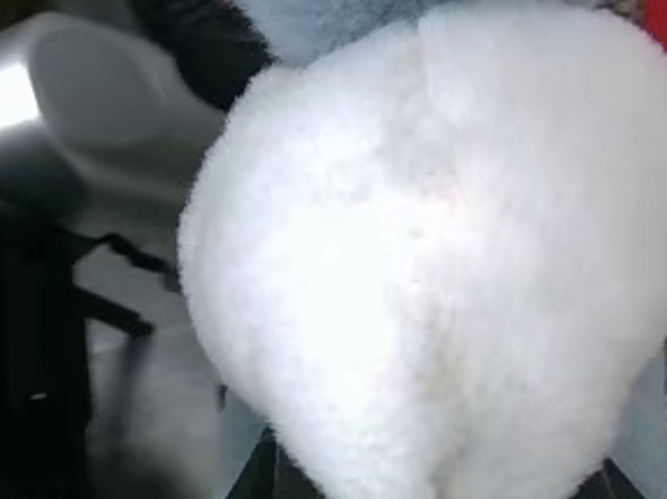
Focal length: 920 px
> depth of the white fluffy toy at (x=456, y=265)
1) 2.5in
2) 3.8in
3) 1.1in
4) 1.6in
1)
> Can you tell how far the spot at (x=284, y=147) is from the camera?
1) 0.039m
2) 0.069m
2)
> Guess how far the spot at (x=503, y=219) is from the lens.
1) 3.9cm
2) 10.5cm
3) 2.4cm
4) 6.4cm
4)
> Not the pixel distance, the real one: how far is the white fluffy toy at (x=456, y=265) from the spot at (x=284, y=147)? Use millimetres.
16mm
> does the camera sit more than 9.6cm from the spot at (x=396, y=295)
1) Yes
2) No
2)
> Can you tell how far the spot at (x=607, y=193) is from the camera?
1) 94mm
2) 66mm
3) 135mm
2)
